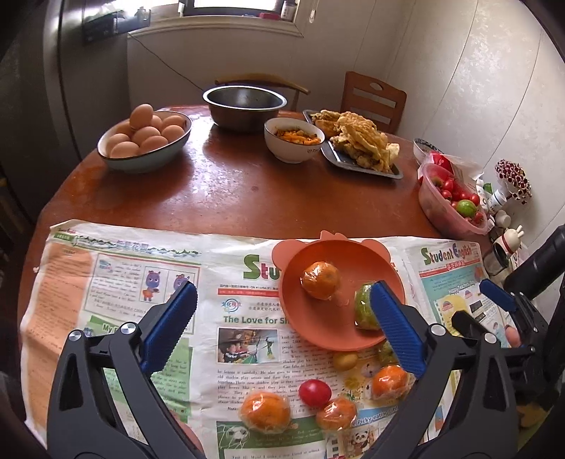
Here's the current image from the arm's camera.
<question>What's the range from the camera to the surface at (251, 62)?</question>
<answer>90 centimeters.</answer>
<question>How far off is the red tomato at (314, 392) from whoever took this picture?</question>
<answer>15 centimeters.</answer>
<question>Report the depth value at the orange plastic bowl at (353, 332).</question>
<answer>21 centimeters.</answer>
